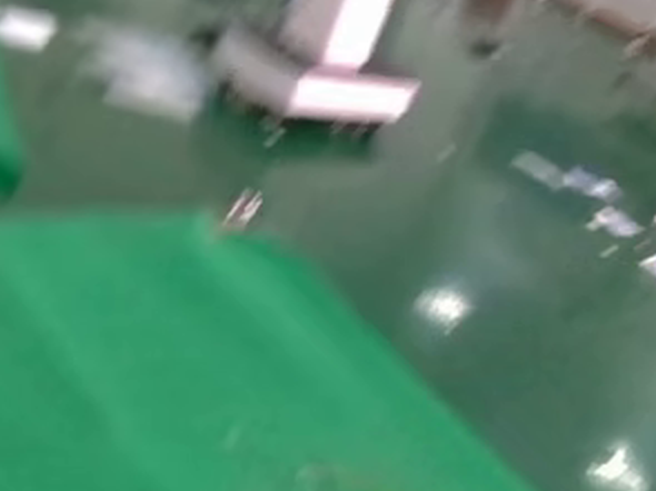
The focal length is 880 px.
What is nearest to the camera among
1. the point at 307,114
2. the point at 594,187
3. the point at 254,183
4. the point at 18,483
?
the point at 18,483

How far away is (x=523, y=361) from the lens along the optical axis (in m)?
2.379

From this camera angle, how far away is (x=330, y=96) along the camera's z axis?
303.8 cm

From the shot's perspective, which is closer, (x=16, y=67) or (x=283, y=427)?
(x=283, y=427)

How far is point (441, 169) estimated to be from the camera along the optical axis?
334.7 cm

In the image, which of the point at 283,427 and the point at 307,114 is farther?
the point at 307,114

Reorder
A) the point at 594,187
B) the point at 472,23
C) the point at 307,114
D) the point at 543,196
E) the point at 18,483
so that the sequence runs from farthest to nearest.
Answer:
the point at 472,23 → the point at 594,187 → the point at 543,196 → the point at 307,114 → the point at 18,483

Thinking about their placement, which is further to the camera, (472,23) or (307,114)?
(472,23)

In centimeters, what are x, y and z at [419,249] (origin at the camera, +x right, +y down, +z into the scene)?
(28.7, 1.3, 272.2)

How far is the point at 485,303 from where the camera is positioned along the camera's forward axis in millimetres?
2576

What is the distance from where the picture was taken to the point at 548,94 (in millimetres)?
4823

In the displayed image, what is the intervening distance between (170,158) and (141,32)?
3.390 feet

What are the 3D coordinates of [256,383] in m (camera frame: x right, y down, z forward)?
(-0.057, 0.111, 0.710)

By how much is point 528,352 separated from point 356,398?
1.786 m

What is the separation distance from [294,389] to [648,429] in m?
1.842

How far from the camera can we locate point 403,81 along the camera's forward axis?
323.7 cm

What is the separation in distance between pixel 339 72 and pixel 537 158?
1.185 metres

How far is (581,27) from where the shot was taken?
257.12 inches

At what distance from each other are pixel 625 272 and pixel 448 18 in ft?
9.326

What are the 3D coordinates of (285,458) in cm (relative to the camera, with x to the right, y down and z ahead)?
(-3.0, 15.6, 64.4)

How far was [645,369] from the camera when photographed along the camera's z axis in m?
2.553

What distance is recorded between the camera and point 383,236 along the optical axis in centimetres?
271.2

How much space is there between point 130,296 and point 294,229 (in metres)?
1.817
